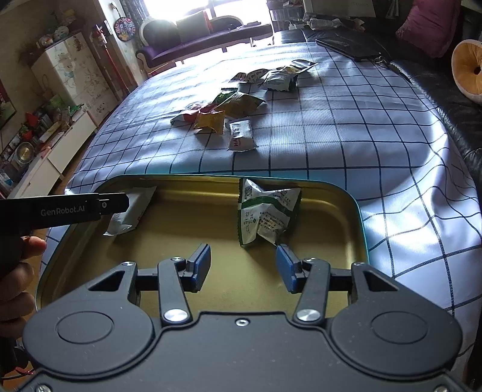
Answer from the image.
far object the green-and-white packet near 267,217 vs the surface at 154,189: the surface at 154,189
the surface at 371,234 distance from lens: 16.4 centimeters
the surface at 202,188 depth: 24.8 centimeters
